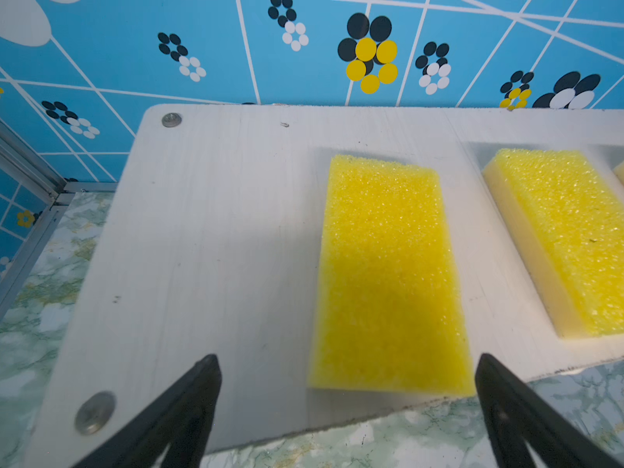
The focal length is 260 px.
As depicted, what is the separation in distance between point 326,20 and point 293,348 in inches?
16.19

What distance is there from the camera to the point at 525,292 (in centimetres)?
13.8

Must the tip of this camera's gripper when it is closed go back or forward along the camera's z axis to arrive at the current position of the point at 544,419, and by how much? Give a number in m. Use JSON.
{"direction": "back", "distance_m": 0.036}

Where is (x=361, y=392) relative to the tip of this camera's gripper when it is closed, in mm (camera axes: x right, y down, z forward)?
(11, 20, 22)

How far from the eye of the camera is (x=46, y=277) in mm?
518

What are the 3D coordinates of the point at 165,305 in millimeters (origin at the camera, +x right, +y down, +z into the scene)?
(-68, 31, 137)

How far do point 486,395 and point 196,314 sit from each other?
0.406ft

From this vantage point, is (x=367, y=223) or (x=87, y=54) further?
(x=87, y=54)

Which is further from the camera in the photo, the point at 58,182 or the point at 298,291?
the point at 58,182

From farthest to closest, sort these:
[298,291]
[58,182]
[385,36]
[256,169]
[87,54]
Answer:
[58,182] → [87,54] → [385,36] → [256,169] → [298,291]

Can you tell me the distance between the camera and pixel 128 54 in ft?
1.365

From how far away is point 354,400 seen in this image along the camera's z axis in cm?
11.7

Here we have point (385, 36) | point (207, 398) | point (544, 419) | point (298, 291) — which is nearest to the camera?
point (544, 419)

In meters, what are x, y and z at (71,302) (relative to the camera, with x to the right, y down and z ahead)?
(-0.387, 0.102, 0.497)

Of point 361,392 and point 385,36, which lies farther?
point 385,36

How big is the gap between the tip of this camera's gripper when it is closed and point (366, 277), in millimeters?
41

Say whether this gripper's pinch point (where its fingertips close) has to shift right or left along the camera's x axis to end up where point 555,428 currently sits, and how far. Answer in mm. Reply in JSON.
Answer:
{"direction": "right", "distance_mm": 46}

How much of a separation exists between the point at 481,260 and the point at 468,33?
1.298 ft

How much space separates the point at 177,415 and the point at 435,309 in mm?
104

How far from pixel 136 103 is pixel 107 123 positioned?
0.255 ft

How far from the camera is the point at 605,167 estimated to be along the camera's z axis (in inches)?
7.31

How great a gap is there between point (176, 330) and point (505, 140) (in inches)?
10.26

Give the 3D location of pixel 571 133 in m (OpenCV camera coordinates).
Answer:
(0.239, -0.085, 0.205)

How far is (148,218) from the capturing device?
0.160 m

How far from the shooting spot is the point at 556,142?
19.9cm

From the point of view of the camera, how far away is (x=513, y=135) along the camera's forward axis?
0.202m

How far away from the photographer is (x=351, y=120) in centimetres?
20.4
